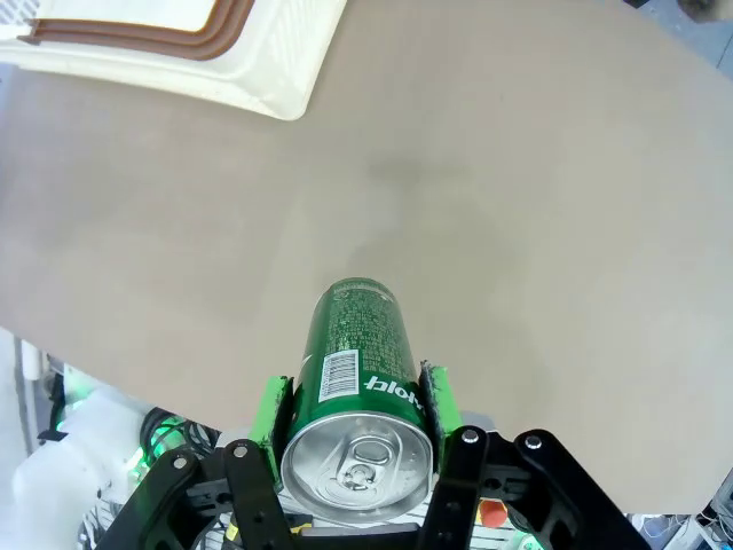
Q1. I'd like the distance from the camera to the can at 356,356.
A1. Roughly 14.0 cm from the viewpoint.

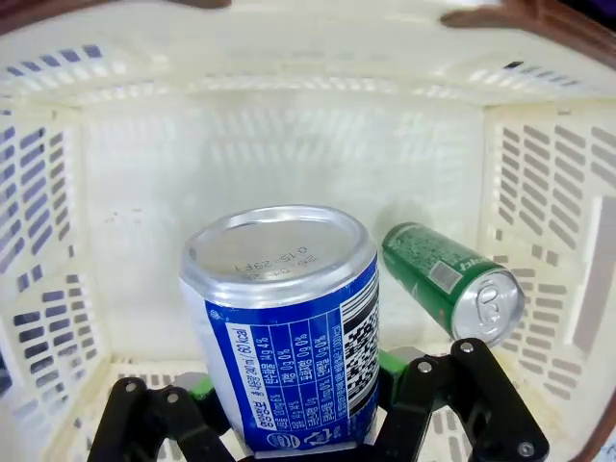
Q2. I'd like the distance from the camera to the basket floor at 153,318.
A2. Roughly 28.7 cm from the viewpoint.

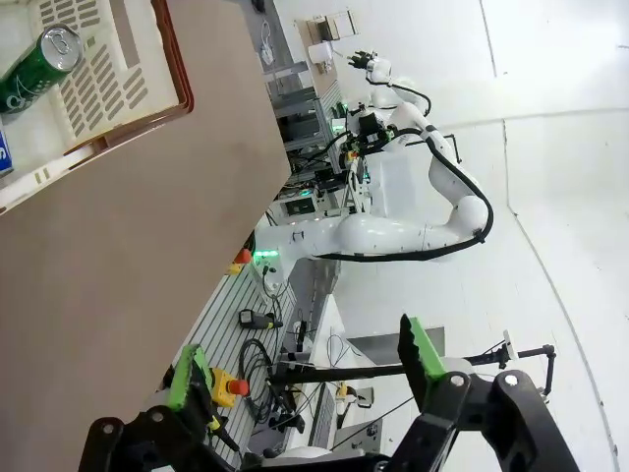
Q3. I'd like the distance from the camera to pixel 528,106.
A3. Roughly 368.6 cm from the viewpoint.

